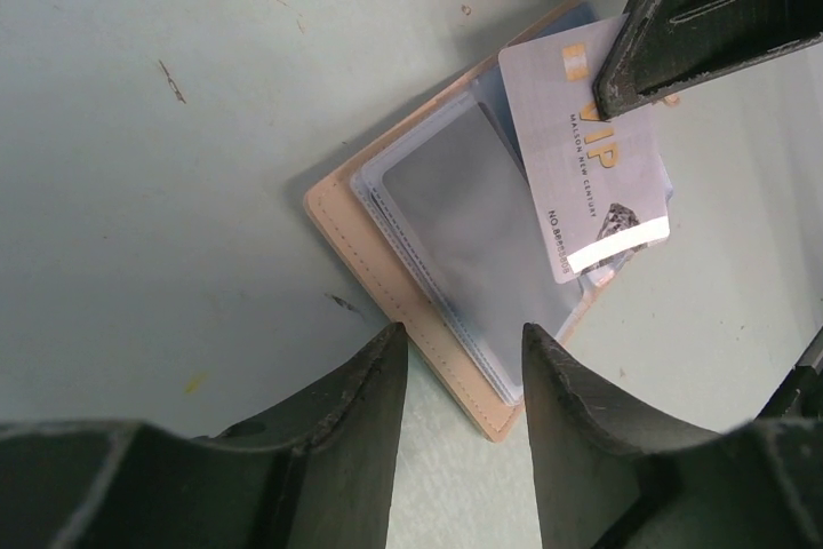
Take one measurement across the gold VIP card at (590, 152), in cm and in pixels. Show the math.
Physical span ≈ 8.2 cm
Endpoints: (559, 33), (618, 254)
Span in the image = √((618 − 559)² + (254 − 33)²) = 229 px
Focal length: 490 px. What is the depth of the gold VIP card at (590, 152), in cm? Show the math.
Depth = focal length × physical span / span in the image = 490 × 8.2 / 229 = 17.5 cm
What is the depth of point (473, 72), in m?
0.173
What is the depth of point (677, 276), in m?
0.250
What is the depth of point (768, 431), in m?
0.033
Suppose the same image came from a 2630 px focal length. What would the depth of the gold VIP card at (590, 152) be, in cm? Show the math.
Depth = focal length × physical span / span in the image = 2630 × 8.2 / 229 = 94.2 cm
